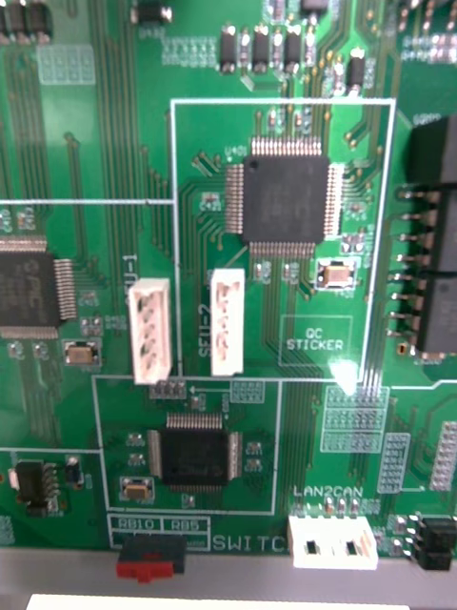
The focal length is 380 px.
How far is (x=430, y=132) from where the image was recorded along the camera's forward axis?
0.127ft

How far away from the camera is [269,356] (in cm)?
5.1

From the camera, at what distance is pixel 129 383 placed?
0.052m

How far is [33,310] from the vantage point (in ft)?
0.160

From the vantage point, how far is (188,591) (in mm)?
64

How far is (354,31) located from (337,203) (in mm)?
18

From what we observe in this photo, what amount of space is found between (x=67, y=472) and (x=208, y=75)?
0.058m

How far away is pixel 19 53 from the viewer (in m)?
0.041

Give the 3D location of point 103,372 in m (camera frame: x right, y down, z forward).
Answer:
(-0.017, 0.009, 0.052)

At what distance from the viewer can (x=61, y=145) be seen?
0.044 meters

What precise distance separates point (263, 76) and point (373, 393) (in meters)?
0.042

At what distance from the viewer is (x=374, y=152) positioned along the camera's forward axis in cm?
4.3

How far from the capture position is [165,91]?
1.65 inches

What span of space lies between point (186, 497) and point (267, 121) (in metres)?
0.054

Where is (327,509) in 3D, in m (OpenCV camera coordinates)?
(0.016, 0.032, 0.058)

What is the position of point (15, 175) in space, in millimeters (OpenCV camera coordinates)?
(-25, -16, 45)

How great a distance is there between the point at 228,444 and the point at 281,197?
35 mm
